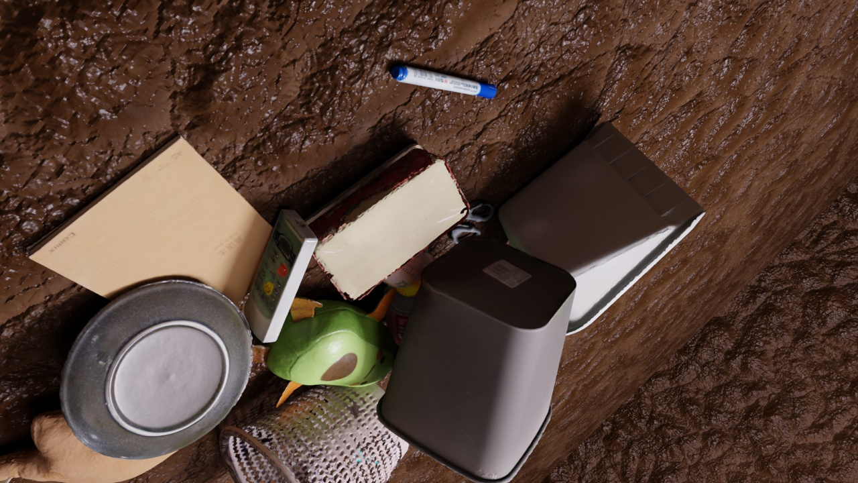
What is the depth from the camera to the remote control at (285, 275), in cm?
62.5
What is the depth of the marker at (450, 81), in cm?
62.9
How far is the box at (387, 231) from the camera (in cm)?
64.8
